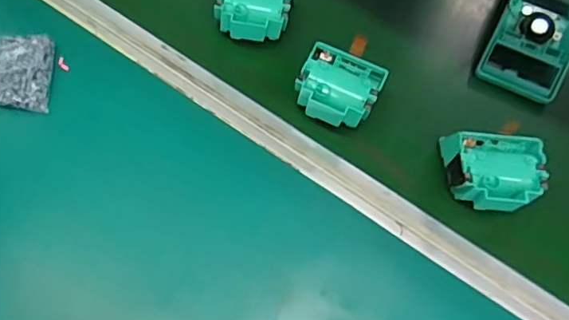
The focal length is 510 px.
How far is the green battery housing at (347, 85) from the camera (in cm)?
48.0
